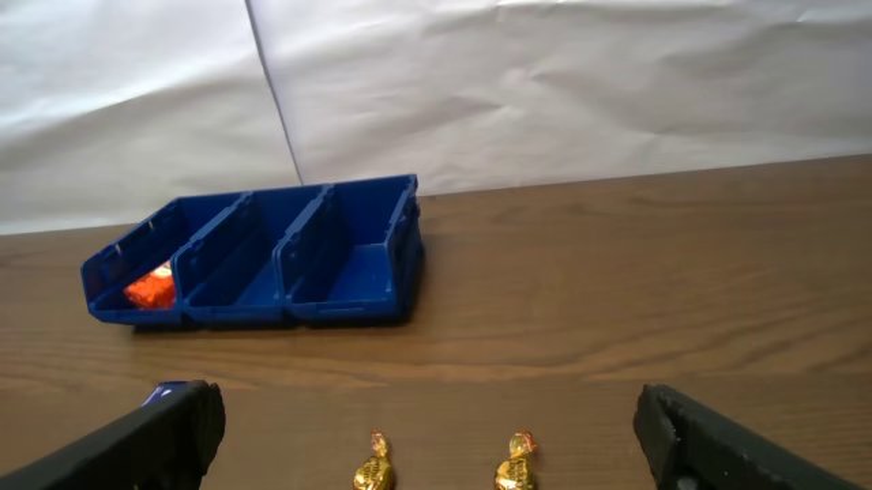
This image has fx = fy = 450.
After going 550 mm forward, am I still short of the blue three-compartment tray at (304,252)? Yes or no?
No
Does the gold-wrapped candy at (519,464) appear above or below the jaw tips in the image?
Below
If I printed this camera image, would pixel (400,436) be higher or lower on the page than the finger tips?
Lower
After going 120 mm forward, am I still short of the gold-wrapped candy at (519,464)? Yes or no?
No
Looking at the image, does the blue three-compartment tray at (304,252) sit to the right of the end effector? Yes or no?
No
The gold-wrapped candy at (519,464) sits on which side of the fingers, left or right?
right
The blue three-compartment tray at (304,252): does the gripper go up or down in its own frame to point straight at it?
Down
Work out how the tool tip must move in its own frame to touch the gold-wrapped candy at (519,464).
Right: 45 mm / down: 143 mm / forward: 84 mm
